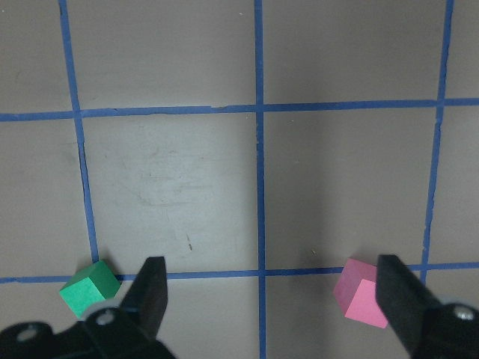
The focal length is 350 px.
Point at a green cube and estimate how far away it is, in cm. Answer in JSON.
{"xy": [89, 288], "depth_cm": 46.1}
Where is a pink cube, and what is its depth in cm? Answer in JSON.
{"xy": [361, 291], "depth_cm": 45.5}
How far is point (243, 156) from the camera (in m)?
0.471
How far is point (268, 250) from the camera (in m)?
0.502
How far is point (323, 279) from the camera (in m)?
0.513
